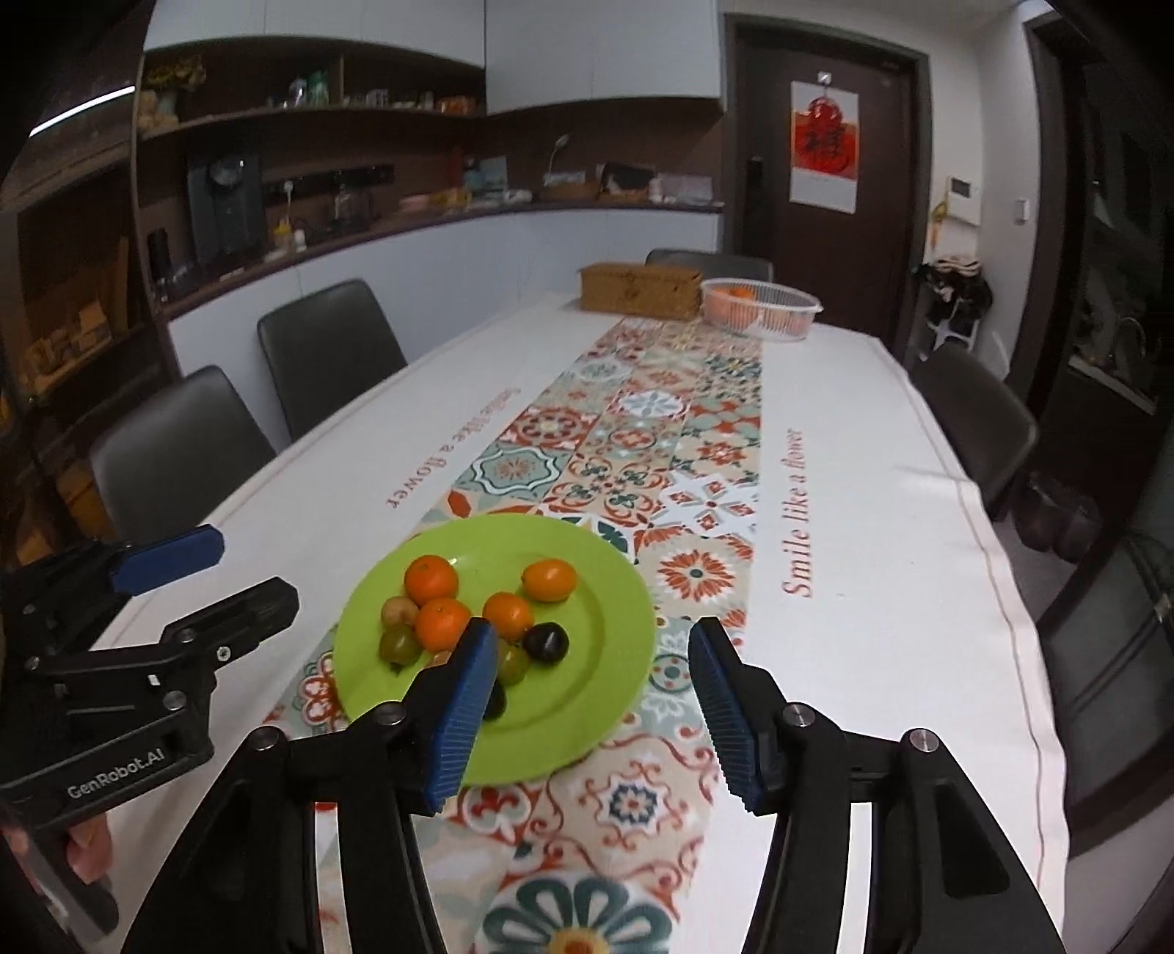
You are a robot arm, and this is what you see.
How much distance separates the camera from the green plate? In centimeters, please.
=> 24.0 centimetres
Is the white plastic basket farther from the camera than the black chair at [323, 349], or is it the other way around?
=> The black chair
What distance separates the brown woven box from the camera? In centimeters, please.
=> 87.8 centimetres
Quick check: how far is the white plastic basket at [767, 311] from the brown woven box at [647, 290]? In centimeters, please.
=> 26.2 centimetres
